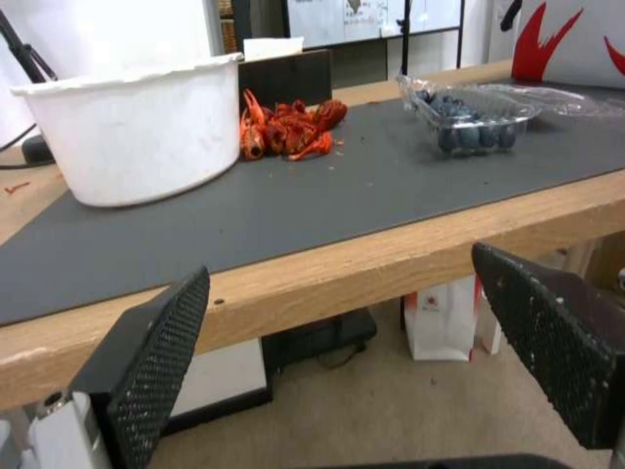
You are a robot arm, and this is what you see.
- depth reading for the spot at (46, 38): 63.3 centimeters
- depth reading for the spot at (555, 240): 21.4 centimeters
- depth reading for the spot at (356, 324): 126.7 centimeters
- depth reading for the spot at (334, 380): 115.5 centimeters
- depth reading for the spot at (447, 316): 110.0 centimeters
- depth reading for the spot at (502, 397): 102.6 centimeters
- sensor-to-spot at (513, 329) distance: 10.0 centimeters
